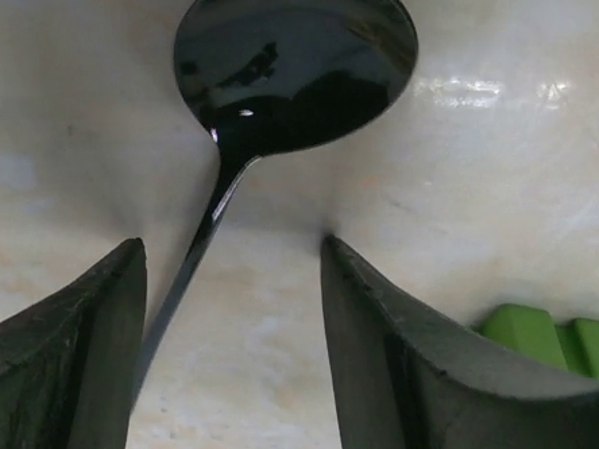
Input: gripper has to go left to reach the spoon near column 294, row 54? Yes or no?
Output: no
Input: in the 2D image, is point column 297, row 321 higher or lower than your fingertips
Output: lower
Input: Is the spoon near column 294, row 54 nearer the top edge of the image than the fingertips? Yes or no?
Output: yes
